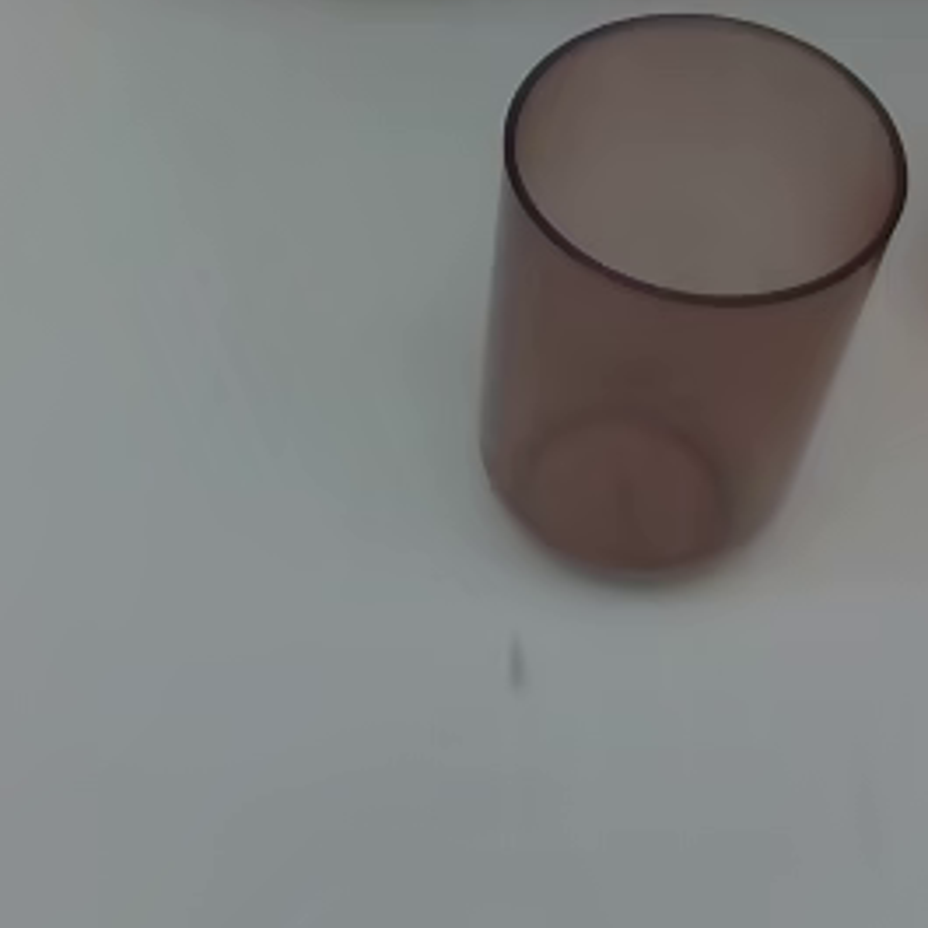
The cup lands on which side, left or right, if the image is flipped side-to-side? Left.
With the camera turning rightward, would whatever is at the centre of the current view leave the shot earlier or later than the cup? Earlier.
